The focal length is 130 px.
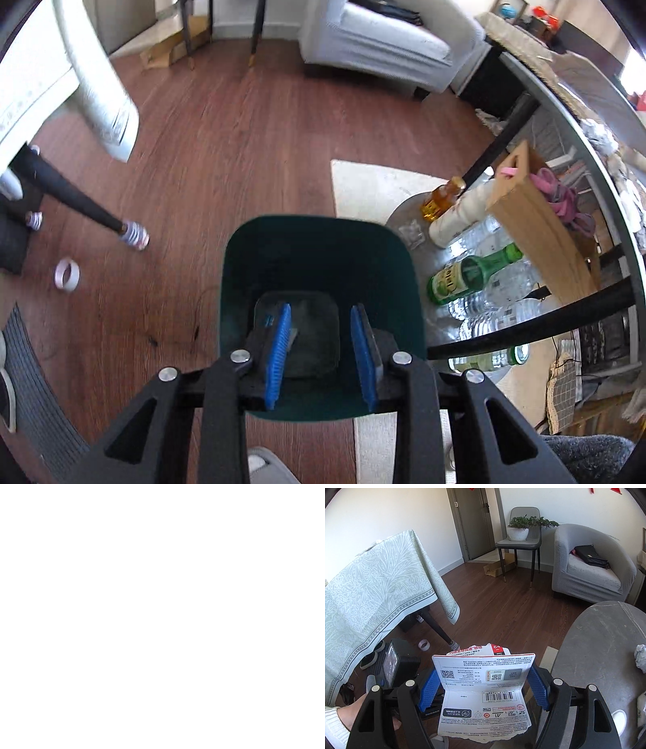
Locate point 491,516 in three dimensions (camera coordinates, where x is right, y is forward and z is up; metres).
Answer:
(0.133, 2.078, 2.119)

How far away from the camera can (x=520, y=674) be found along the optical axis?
0.094 metres

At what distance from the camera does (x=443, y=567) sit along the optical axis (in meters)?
1.870

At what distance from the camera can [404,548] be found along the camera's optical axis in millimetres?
313

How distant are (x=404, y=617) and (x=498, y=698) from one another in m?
0.446

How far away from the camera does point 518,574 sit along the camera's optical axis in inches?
58.02

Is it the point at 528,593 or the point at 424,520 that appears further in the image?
the point at 424,520

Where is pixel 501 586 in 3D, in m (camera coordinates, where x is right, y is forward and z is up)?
(0.170, 1.315, 0.335)

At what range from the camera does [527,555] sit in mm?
1447

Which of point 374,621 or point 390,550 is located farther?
point 374,621

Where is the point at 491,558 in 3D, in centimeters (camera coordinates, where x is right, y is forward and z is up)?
(10.4, 204.8, 100.9)

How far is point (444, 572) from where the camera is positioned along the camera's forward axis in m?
1.910

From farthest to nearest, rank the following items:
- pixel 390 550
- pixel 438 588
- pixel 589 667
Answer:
1. pixel 438 588
2. pixel 390 550
3. pixel 589 667

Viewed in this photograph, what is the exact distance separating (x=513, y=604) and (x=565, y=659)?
95.3 centimetres

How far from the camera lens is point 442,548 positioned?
1723 mm

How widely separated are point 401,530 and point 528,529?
58.65 inches

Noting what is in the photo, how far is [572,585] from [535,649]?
0.566m

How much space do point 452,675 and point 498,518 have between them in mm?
3012

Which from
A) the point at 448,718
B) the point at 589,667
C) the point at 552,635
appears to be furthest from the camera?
the point at 552,635

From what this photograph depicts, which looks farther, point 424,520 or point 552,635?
point 424,520

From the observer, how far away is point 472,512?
1.741 meters

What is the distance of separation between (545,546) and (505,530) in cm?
55.6

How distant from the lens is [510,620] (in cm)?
93.3
